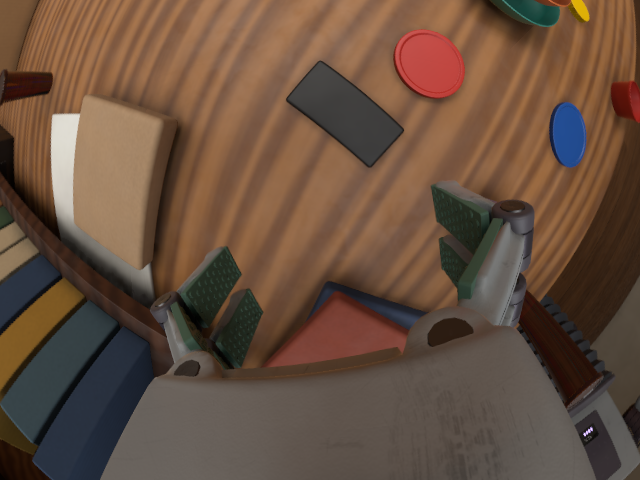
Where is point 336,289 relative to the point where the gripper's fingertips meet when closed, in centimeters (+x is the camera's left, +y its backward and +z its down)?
(-1.2, -17.5, 5.3)

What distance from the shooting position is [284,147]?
253 mm

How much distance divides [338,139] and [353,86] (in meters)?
0.061

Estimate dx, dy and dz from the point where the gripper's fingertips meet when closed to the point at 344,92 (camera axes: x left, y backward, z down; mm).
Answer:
(-16, -89, -162)

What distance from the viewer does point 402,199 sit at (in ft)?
0.885

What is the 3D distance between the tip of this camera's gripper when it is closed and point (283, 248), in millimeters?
186

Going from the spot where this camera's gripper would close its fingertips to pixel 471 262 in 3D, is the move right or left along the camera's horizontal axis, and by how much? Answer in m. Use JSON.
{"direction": "right", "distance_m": 0.027}

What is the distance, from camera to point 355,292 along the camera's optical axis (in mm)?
313

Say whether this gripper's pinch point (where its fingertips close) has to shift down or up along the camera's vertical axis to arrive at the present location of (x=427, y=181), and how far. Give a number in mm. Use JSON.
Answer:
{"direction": "up", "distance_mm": 78}

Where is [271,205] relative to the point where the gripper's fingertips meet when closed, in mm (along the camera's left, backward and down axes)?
(67, -155, -51)

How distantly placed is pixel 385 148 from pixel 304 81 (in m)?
0.112

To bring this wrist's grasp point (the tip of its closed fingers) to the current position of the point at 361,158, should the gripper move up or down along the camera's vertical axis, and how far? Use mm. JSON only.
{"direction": "up", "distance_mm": 97}

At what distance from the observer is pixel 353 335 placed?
0.959 ft

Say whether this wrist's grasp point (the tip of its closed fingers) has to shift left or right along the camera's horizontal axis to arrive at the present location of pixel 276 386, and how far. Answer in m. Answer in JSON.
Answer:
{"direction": "left", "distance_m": 0.016}

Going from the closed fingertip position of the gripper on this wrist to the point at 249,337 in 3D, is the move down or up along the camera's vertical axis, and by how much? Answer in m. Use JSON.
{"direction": "down", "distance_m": 0.045}

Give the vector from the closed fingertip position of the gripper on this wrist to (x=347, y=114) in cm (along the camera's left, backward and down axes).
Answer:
(-2.0, -9.9, -14.0)

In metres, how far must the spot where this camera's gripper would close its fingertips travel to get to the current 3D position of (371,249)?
0.180

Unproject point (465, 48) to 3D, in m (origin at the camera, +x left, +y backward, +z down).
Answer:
(-0.170, -0.183, -0.224)

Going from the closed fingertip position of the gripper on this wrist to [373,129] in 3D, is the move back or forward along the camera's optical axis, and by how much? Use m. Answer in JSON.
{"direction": "forward", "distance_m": 0.103}

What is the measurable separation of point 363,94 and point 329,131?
55mm
